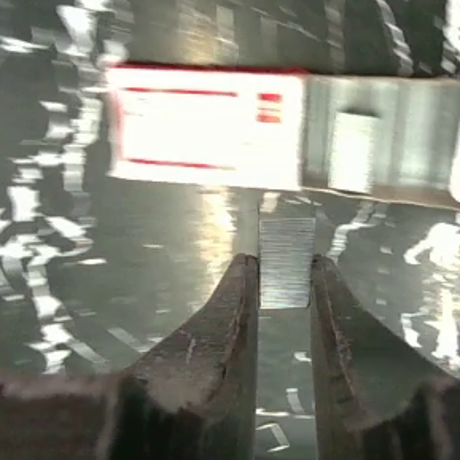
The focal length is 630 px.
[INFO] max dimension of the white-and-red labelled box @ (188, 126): 0.067 metres.
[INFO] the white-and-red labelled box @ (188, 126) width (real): 0.039 metres.
